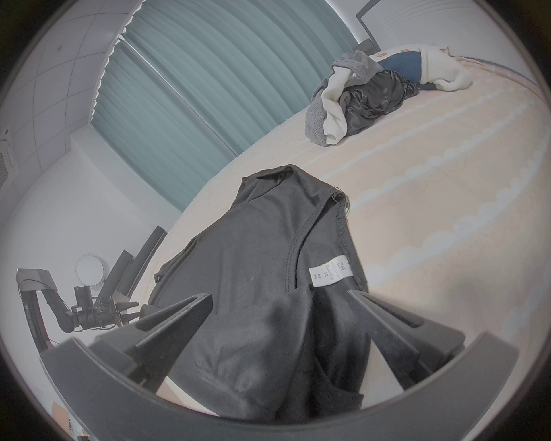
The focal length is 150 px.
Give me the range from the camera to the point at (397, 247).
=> That's 92 mm.
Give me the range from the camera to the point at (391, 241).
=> That's 98 mm.
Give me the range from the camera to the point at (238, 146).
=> That's 1572 mm.
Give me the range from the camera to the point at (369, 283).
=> That's 92 mm.
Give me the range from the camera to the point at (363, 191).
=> That's 148 mm.
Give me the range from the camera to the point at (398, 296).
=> That's 73 mm.
